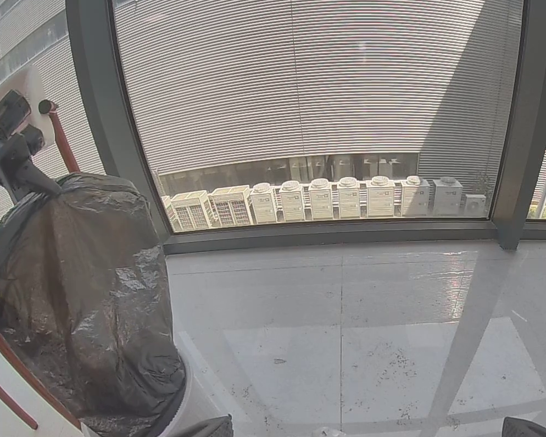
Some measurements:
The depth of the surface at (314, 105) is 99.9 cm.
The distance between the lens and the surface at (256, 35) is 94.0 cm.
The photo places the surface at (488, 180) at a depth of 92.9 cm.
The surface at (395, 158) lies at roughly 100.0 cm from the camera.
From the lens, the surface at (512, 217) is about 80.5 cm away.
